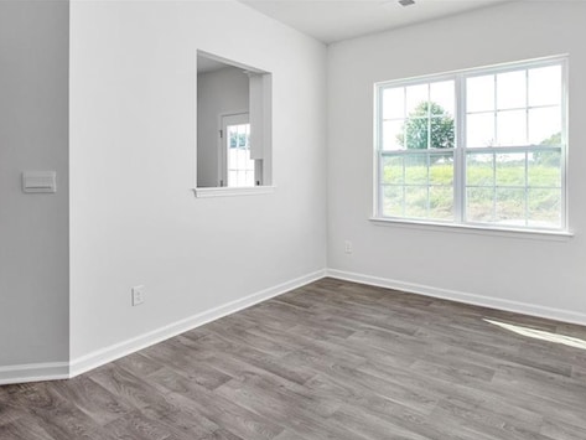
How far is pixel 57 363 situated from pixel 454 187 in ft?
11.3

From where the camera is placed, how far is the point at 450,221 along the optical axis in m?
3.89

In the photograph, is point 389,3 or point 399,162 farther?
point 399,162

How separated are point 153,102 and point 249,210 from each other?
50.4 inches

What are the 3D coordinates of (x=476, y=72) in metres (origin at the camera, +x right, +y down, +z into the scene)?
(1.71, -1.37, 3.65)

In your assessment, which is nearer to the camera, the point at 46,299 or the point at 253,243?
the point at 46,299

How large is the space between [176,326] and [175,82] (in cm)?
184

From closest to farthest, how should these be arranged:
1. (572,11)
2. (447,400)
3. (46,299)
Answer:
(447,400)
(46,299)
(572,11)

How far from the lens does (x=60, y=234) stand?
2509 millimetres

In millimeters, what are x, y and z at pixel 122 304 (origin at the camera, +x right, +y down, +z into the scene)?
(-1143, 568, 2833)

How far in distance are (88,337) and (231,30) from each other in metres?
2.63

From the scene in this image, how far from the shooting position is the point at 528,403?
2047mm

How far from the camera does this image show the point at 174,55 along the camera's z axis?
3.07 m

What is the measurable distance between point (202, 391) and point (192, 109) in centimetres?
207

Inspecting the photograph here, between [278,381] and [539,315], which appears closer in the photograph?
[278,381]

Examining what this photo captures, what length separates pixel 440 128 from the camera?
3914mm

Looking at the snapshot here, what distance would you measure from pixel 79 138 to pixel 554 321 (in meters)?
3.76

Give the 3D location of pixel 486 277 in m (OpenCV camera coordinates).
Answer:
(1.80, 0.53, 3.65)

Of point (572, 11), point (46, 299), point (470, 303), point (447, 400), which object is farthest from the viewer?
point (470, 303)

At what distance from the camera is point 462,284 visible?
3797 millimetres

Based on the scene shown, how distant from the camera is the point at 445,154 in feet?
12.7

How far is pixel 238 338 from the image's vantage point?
3050 mm

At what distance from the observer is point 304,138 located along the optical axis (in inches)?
174
